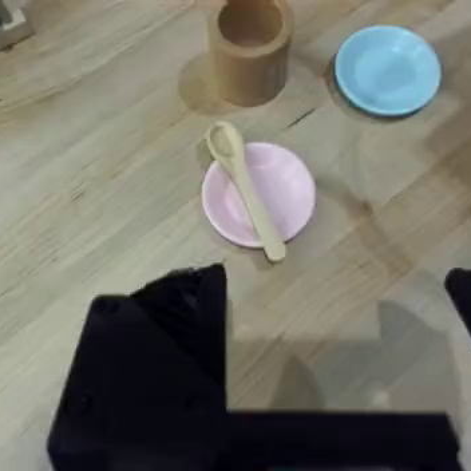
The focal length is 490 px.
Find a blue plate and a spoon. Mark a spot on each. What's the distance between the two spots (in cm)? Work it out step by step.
Blue plate: at (387, 62), depth ≈ 37.9 cm
Spoon: at (224, 139), depth ≈ 34.9 cm
Offset in the image plane ≈ 14.3 cm
Depth offset = 37.9 − 34.9 = 3.0 cm
Distance = √(offset in the image plane² + depth offset²) = √(14.3² + 3.0²) = 14.6 cm
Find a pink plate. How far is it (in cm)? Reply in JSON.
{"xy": [280, 173], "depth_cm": 35.0}
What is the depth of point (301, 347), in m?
0.32
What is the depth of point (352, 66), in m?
0.38
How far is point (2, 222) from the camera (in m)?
0.35
